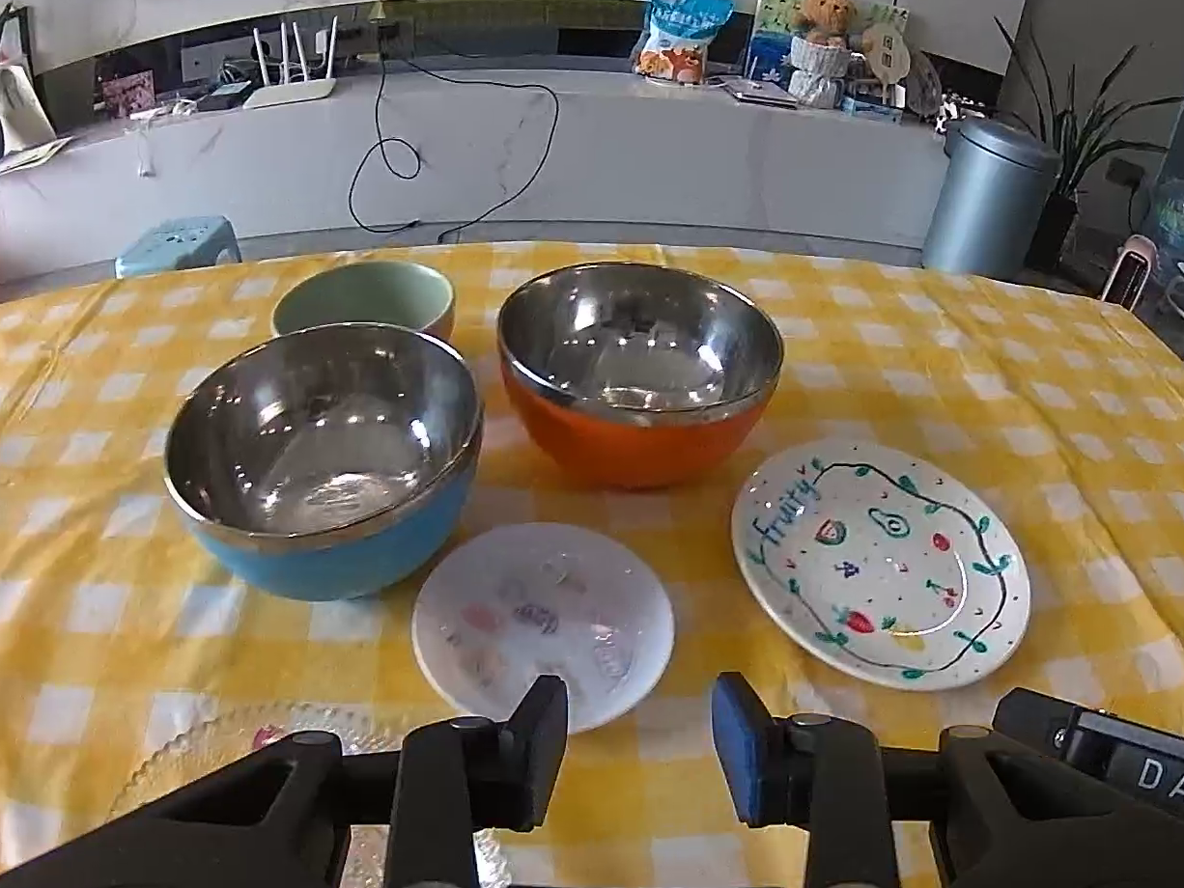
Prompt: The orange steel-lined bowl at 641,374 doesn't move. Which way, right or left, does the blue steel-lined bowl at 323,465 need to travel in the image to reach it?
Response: right

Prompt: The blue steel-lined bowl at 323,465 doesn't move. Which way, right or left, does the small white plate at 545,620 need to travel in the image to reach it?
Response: left

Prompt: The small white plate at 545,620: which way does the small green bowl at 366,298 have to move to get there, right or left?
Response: right

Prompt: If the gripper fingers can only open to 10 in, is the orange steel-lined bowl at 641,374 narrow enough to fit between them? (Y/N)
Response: Y

